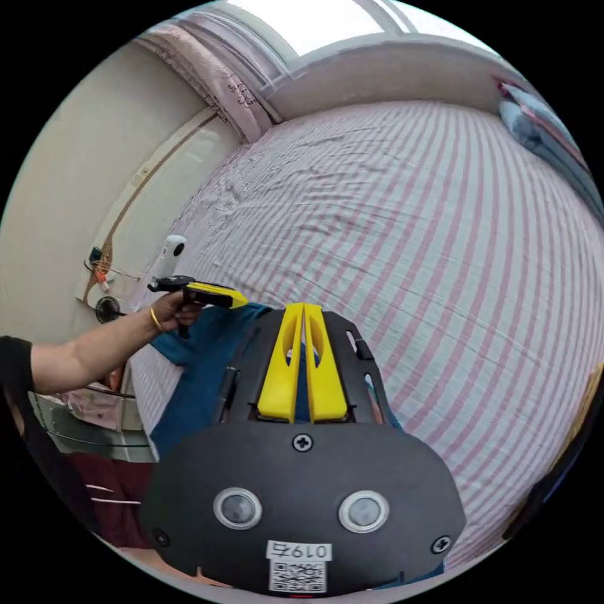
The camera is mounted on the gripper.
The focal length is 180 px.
which is deeper the surface at [426, 258] or the surface at [447, 401]
(A) the surface at [447, 401]
(B) the surface at [426, 258]
B
Can you tell if the surface at [267, 388] is closer to the camera than the surface at [429, 257]?
(A) Yes
(B) No
A
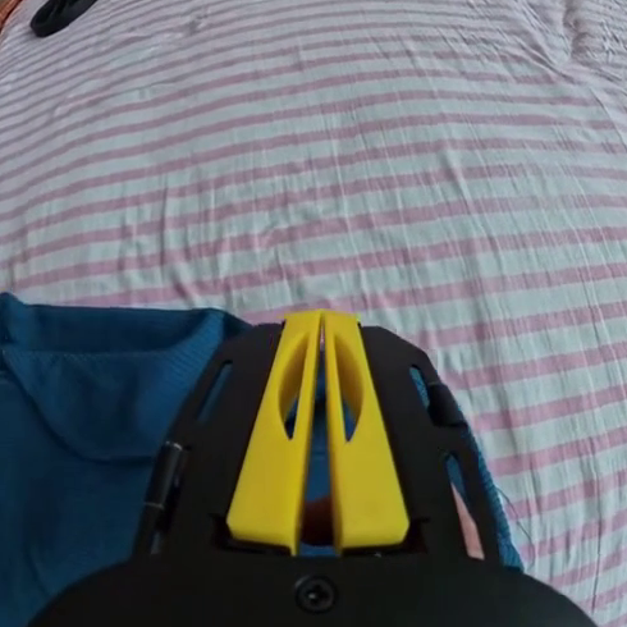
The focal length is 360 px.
which is deeper the surface at [621, 451] or the surface at [51, 241]
(A) the surface at [51, 241]
(B) the surface at [621, 451]
A
Can you tell if the surface at [26, 250] is closer to the camera than the surface at [477, 268]?
(A) No
(B) Yes
A
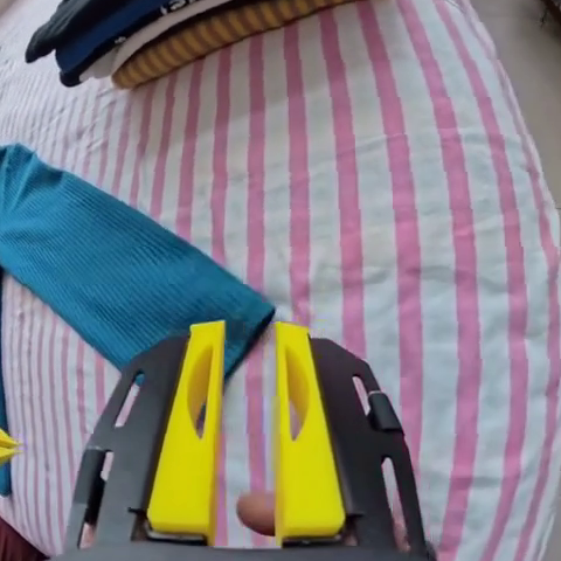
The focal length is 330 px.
which is deeper the surface at [489, 519] or the surface at [508, 127]
(A) the surface at [508, 127]
(B) the surface at [489, 519]
A
Can you tell if the surface at [420, 92] is closer to the camera than the surface at [48, 246]?
(A) No
(B) Yes
B
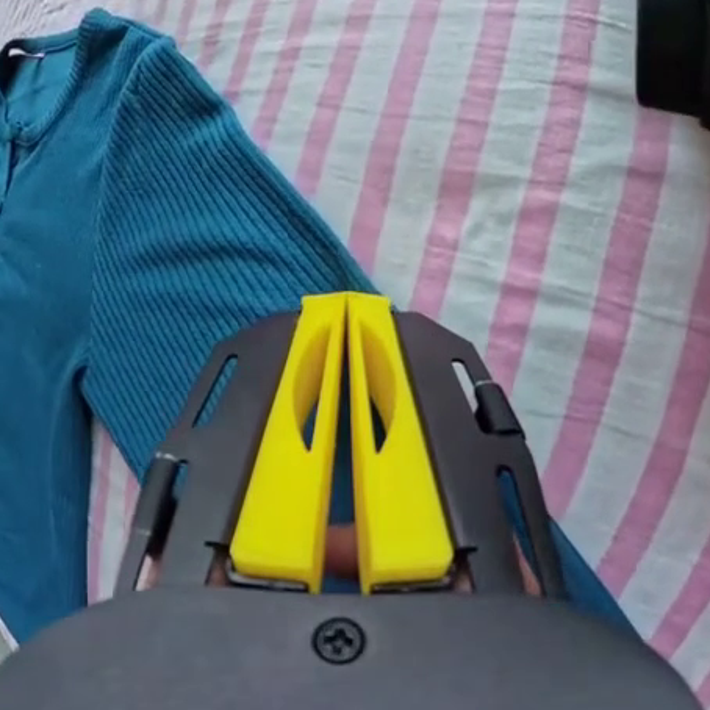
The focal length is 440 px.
which is deeper the surface at [102, 204] or the surface at [294, 204]
(A) the surface at [102, 204]
(B) the surface at [294, 204]
A
Can you tell if the surface at [269, 121] is closer to the camera than the surface at [0, 587]?
(A) Yes
(B) No
A
